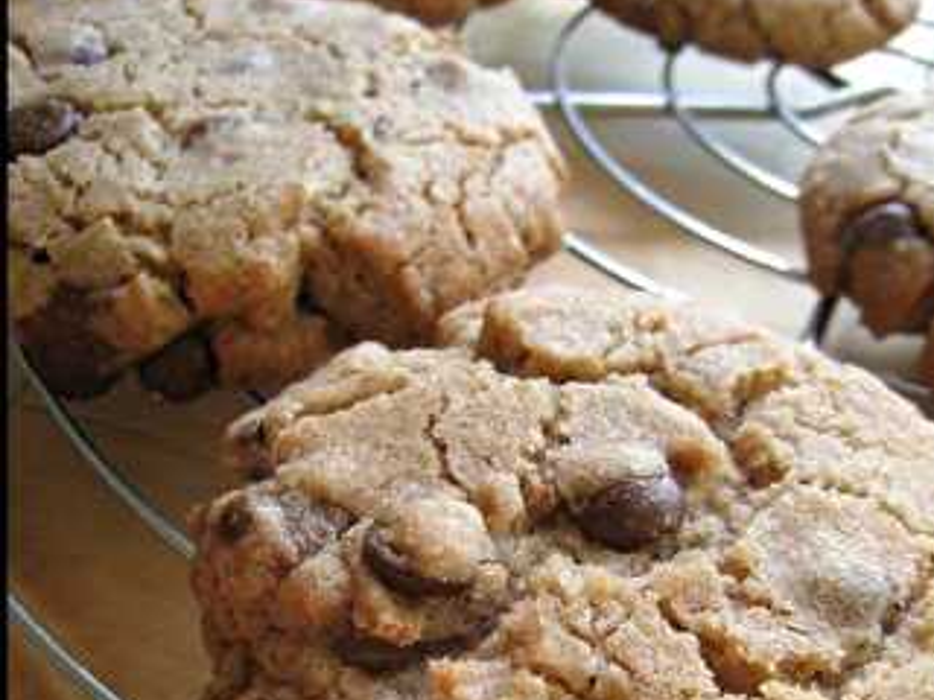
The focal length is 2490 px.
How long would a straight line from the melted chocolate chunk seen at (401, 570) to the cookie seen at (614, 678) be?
The vector from the melted chocolate chunk seen at (401, 570) to the cookie seen at (614, 678) has a length of 0.8 inches.
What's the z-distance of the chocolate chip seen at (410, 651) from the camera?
From the look of it, the chocolate chip seen at (410, 651) is 8.6 inches from the camera.
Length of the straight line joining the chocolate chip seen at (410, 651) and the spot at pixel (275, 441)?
The distance separating the chocolate chip seen at (410, 651) and the spot at pixel (275, 441) is roughly 1.1 inches.
